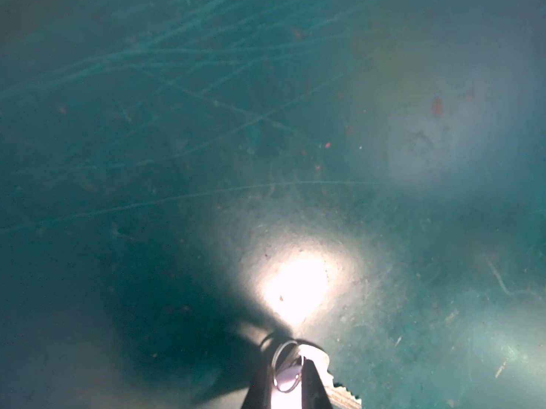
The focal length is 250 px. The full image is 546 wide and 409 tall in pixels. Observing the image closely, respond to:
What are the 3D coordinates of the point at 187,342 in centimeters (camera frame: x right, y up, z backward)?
(-2.9, -4.4, -8.4)

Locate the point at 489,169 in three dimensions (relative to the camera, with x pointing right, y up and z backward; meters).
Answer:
(0.106, 0.016, -0.120)

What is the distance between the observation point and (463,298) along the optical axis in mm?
126

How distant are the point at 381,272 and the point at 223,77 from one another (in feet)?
0.307

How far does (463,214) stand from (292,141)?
9.5 cm

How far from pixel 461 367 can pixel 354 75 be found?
0.160 meters

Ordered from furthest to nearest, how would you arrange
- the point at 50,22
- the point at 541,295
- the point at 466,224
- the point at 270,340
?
the point at 541,295
the point at 466,224
the point at 270,340
the point at 50,22

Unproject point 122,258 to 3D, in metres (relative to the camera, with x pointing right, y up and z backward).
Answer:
(-0.044, -0.015, -0.076)

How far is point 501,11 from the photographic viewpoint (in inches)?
4.32

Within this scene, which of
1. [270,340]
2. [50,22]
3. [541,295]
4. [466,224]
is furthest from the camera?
[541,295]

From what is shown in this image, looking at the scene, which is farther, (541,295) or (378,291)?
(541,295)

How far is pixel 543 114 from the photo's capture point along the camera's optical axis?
0.417 feet

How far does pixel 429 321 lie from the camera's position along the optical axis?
12.0 cm

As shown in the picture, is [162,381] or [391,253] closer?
[162,381]

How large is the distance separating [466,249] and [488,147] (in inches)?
1.87

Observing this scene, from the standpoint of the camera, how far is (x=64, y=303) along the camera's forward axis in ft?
0.237

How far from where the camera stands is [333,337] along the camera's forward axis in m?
0.102

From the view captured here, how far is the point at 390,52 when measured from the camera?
9.6cm

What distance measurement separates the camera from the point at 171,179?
0.078 meters

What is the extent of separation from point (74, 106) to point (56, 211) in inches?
1.02

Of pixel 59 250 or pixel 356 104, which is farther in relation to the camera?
pixel 356 104

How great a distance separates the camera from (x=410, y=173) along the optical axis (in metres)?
0.105

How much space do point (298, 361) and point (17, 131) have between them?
0.109m
